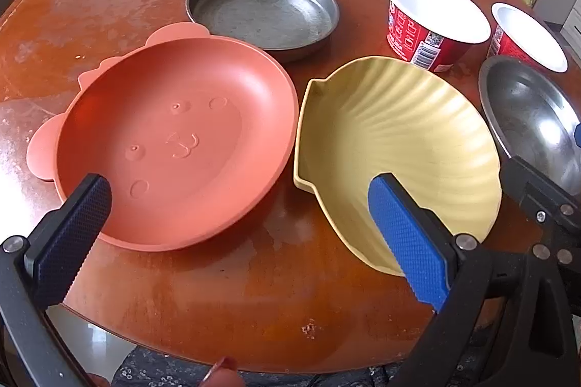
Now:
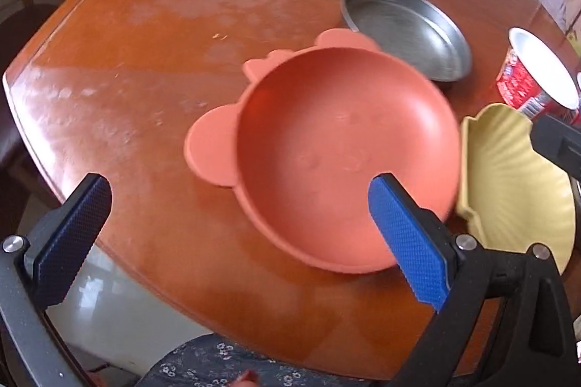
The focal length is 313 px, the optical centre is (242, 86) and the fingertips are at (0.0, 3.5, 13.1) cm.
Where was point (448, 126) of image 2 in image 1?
[284, 94]
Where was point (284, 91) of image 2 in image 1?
[115, 94]
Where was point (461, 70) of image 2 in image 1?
[329, 32]
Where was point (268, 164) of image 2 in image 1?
[98, 164]
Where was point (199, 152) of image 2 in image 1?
[33, 161]
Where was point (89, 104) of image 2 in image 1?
out of view
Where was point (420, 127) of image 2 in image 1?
[254, 101]
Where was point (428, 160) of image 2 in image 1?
[261, 133]
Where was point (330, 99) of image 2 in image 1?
[163, 93]
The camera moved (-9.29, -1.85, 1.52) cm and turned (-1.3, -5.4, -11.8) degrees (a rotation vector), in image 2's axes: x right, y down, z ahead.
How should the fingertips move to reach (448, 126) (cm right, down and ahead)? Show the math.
Same point in image 1: (284, 94)
Lens distortion: too large to triangulate
Estimated depth: about 17.2 cm
Right of the camera: about 13.6 cm
Down from the camera: about 2.7 cm
Offset = (right, down, depth) - fingertips = (13.6, 2.7, 17.2) - (0.0, 3.5, 13.1) = (13.6, -0.8, 4.1) cm
Between the fingers? no
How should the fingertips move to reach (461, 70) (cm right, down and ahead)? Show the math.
Same point in image 1: (329, 32)
Lens distortion: too large to triangulate
Estimated depth: about 23.7 cm
Right of the camera: about 20.2 cm
Down from the camera: about -1.4 cm
Offset = (right, down, depth) - fingertips = (20.2, -1.4, 23.7) - (0.0, 3.5, 13.1) = (20.2, -4.9, 10.6) cm
Between the fingers? no
